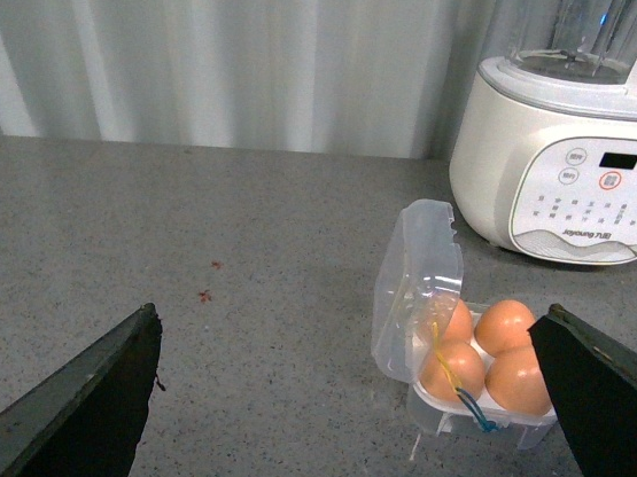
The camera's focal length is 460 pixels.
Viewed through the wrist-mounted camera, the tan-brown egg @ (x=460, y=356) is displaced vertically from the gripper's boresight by 14.7 cm down.
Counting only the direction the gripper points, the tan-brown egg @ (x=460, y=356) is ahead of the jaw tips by 13.1 cm.
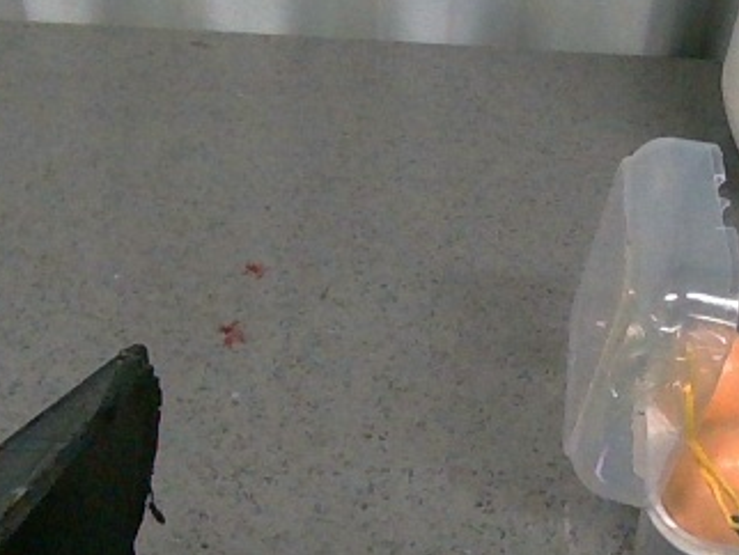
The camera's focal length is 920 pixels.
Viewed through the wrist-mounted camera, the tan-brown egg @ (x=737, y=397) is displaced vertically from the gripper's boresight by 15.8 cm down.
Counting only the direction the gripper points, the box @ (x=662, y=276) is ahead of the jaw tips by 12.7 cm.
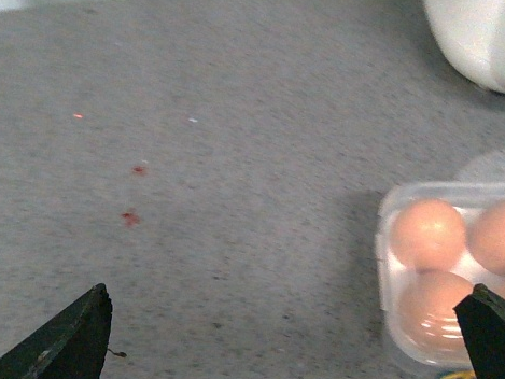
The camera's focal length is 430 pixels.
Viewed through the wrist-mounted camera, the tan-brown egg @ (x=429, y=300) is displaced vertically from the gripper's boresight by 7.4 cm down.
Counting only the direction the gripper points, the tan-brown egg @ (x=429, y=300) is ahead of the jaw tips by 8.1 cm.
